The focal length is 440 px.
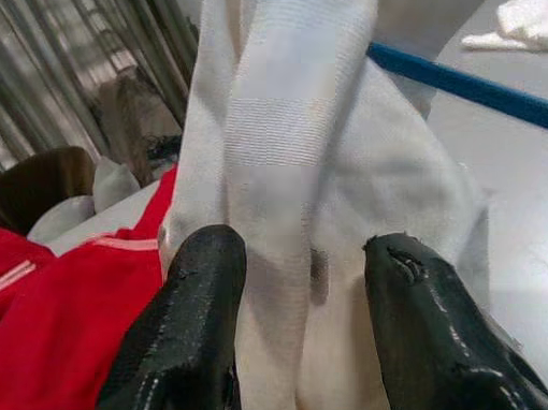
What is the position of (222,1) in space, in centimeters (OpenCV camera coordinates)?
(-1.4, -5.7, 12.3)

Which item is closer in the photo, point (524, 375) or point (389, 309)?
point (524, 375)

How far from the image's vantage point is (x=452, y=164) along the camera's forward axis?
0.11 meters

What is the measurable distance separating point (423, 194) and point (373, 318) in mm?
36

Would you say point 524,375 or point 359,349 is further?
point 359,349

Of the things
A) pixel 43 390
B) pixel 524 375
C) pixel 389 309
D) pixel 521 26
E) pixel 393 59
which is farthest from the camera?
pixel 521 26

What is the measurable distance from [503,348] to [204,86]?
101 mm

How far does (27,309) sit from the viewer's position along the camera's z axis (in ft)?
0.83

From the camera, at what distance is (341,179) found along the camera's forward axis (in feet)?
0.37

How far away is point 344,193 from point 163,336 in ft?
0.21

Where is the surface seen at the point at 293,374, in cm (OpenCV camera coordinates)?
(0.5, 4.3, 10.9)

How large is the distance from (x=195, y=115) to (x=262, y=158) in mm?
35

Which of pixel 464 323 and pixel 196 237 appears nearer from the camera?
pixel 464 323

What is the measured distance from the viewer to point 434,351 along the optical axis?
0.206ft

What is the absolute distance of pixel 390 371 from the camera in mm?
80

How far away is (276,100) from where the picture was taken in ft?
0.34

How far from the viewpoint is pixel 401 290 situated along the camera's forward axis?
7.7 cm

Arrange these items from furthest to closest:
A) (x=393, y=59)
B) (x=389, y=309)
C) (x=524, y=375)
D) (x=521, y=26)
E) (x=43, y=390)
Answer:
(x=521, y=26), (x=43, y=390), (x=393, y=59), (x=389, y=309), (x=524, y=375)

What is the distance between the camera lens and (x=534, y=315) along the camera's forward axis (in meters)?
0.20

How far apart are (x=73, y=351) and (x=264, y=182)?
18.7 cm

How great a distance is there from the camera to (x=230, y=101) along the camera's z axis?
0.11 metres

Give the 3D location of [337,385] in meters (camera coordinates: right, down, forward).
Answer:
(0.016, 0.045, 0.106)

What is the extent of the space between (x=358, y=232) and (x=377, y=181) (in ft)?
0.04
